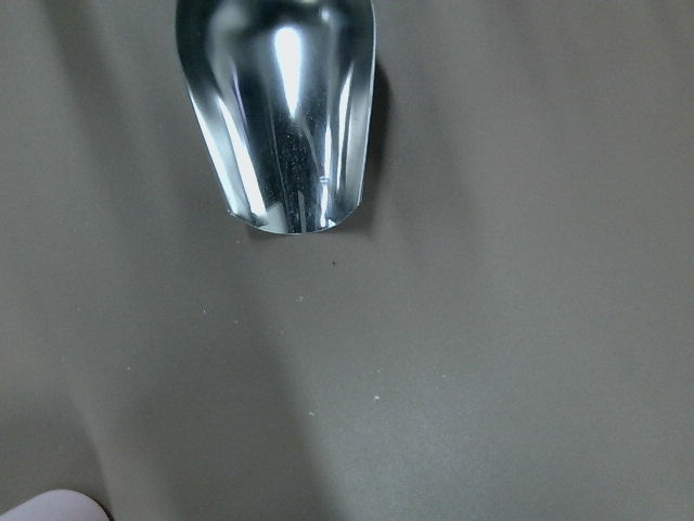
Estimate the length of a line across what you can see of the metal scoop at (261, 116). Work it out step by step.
True size ~ 8.7 cm
Opposite edges: (197, 116), (369, 116)
Apparent size = 369 - 197 = 172 px
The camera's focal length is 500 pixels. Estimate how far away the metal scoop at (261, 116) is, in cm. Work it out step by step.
Distance from the camera = focal length * true size / apparent size = 500 * 8.7 / 172 = 25.3 cm
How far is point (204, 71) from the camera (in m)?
0.25
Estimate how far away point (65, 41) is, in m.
0.28
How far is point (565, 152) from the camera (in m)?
0.28
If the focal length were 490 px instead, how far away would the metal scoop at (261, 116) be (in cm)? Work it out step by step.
Distance from the camera = focal length * true size / apparent size = 490 * 8.7 / 172 = 24.8 cm
